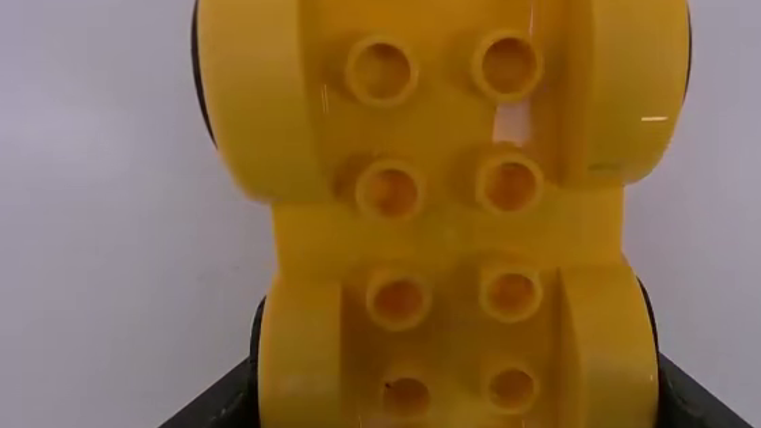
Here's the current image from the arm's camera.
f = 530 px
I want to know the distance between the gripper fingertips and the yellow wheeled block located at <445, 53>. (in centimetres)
The gap is 5.8 cm.
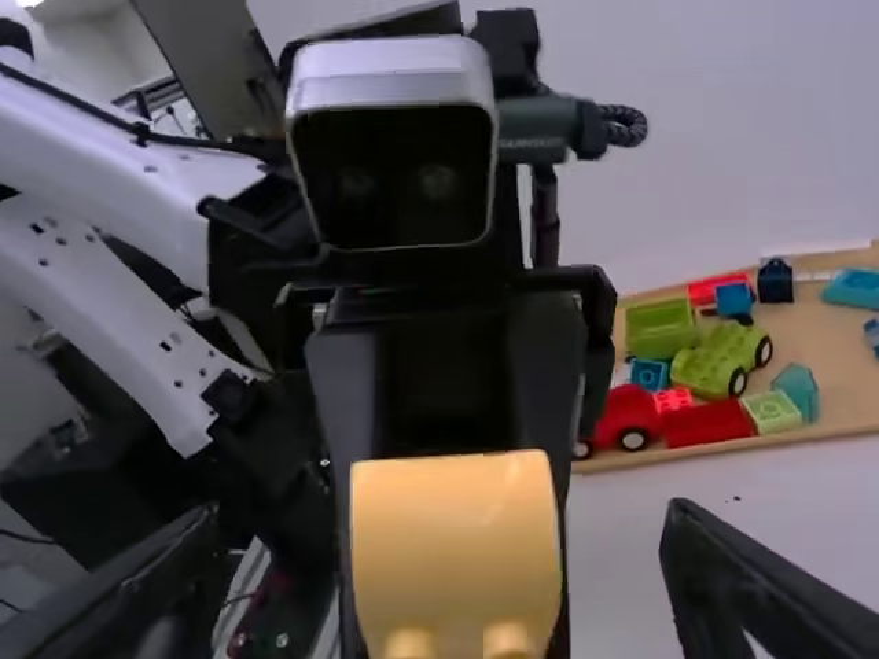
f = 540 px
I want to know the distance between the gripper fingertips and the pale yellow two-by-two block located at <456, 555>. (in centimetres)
The gap is 1.5 cm.
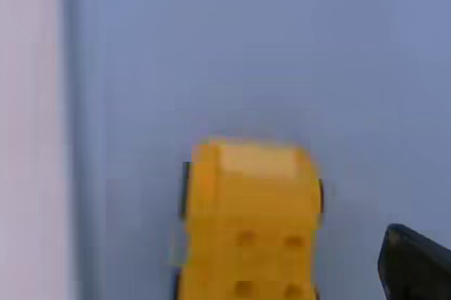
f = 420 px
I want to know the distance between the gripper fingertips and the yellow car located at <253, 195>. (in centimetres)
The gap is 6.9 cm.
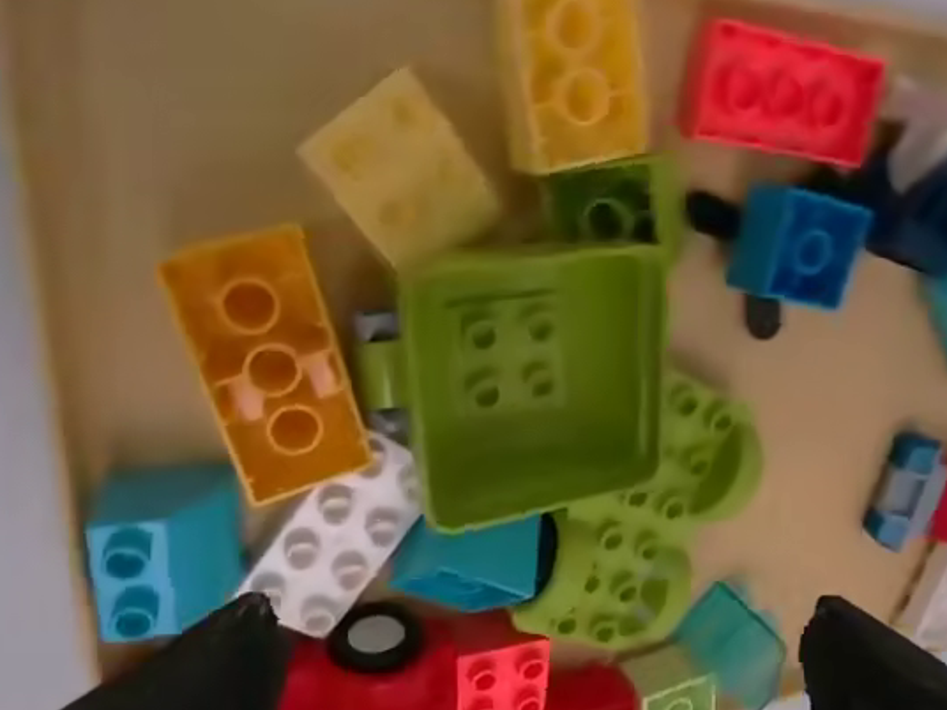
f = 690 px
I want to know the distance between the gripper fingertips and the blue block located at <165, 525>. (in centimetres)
The gap is 11.6 cm.
